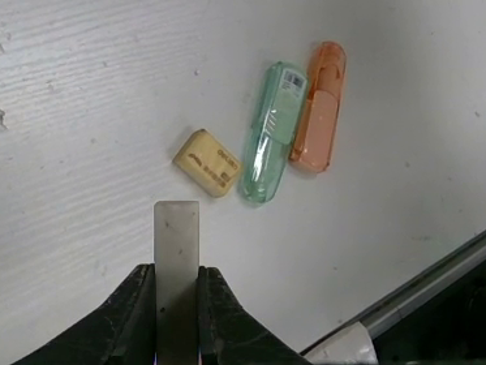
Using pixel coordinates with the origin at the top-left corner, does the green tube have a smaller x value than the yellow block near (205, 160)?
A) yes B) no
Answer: B
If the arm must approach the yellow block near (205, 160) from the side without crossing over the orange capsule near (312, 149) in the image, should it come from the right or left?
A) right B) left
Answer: B
